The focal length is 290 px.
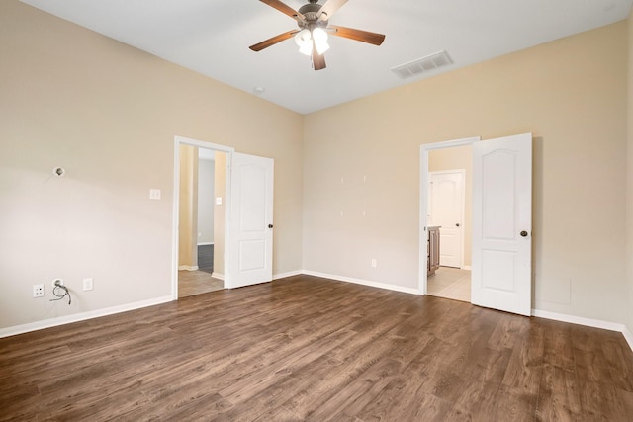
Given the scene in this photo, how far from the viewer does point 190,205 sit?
602 centimetres

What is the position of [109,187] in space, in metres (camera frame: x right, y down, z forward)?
(-2.40, -0.27, 3.33)

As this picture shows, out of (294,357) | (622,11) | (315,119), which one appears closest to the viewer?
(294,357)

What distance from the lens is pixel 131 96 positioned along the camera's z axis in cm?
350

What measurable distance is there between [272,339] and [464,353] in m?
1.70

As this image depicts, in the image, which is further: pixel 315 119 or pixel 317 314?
pixel 315 119

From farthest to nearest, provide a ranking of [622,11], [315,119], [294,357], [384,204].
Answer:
[315,119]
[384,204]
[622,11]
[294,357]

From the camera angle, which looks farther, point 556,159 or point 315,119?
point 315,119

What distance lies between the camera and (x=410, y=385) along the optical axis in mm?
1987

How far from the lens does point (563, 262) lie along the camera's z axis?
3223 millimetres

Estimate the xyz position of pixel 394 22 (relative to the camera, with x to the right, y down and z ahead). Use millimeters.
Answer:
(804, -1956, 2975)

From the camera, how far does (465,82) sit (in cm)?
390

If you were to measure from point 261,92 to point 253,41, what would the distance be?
4.66 feet

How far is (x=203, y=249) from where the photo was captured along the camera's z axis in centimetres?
942

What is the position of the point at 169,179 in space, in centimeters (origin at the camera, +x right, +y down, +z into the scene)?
(-197, -43, 386)

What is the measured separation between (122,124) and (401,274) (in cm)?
427

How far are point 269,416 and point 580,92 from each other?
4307 mm

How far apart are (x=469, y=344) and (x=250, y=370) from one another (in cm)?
196

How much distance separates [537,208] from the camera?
3373 mm

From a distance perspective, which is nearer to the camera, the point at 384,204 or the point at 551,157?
the point at 551,157

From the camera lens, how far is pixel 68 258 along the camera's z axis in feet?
9.99

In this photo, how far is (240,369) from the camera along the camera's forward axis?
2.19 m

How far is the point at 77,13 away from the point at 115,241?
2.42m
